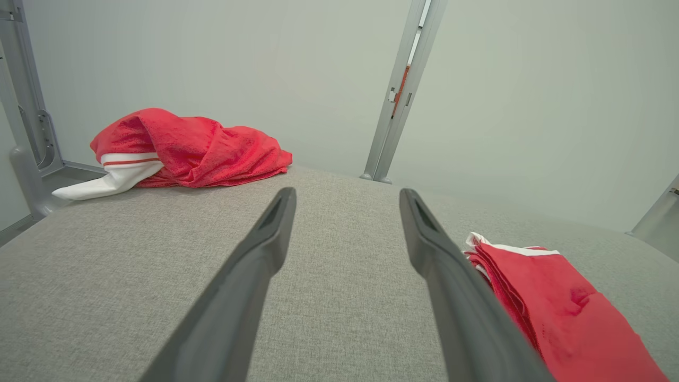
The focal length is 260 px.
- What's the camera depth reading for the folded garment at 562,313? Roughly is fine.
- About 0.23 m from the camera.
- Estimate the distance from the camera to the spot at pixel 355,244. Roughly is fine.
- Around 0.30 m.
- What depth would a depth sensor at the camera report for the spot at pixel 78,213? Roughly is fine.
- Depth: 0.28 m.
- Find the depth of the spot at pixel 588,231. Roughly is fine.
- Roughly 0.50 m from the viewpoint.
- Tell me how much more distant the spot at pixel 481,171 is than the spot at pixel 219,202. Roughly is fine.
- 0.47 m farther.
